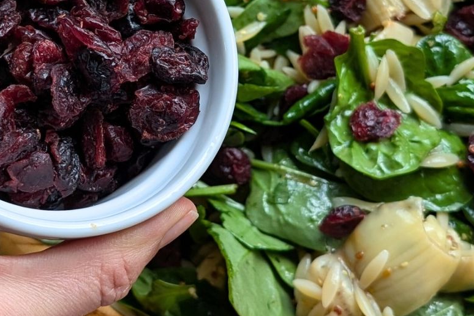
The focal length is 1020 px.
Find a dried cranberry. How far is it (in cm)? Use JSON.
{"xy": [163, 112], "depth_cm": 23.8}
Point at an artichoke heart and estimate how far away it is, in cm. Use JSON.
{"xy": [402, 255], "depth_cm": 29.4}
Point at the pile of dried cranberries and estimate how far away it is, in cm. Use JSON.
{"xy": [54, 79], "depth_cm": 23.6}
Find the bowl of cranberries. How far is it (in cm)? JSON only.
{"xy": [50, 58], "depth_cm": 24.1}
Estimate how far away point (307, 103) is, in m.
0.32
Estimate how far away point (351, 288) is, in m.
0.30
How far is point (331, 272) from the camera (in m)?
0.30
